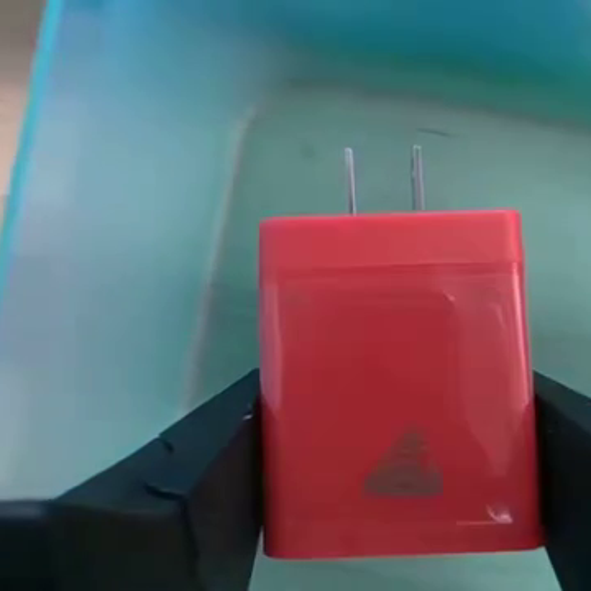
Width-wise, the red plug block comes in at 42 millimeters.
